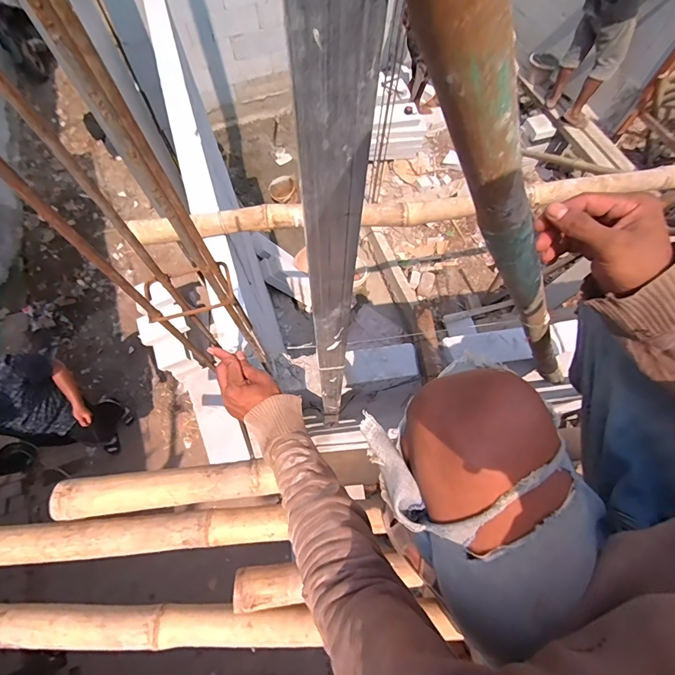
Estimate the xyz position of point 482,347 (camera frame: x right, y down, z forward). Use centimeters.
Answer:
(31.6, 2.0, 81.4)

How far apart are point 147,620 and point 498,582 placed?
0.57 metres

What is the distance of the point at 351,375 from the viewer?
790 mm

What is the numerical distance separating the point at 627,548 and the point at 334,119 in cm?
38.0

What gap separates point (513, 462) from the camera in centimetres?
27.5

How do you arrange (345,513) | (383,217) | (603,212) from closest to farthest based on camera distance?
(603,212)
(345,513)
(383,217)

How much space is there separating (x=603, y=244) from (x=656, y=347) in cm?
12.0

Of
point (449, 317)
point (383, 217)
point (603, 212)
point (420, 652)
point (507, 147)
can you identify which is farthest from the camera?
point (449, 317)

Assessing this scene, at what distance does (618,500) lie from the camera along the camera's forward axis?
0.40 m

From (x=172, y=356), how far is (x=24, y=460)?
35.90 inches

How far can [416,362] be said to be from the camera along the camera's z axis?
31.54 inches

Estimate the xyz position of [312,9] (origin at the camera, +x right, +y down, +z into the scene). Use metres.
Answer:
(-0.009, -0.114, 0.125)

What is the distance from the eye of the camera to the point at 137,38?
1.40m

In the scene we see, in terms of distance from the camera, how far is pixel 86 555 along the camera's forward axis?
580 mm

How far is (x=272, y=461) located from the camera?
1.684 feet

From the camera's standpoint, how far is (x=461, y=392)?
0.30 metres

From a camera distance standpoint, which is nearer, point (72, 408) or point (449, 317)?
point (72, 408)

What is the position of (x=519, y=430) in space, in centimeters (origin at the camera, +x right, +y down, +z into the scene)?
(13.5, 6.9, 28.0)

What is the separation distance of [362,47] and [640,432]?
462mm

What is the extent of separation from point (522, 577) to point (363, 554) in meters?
0.16

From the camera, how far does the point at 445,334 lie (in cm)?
261.6

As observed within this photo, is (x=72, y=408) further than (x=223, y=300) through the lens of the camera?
Yes

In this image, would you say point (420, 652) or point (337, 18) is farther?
point (420, 652)
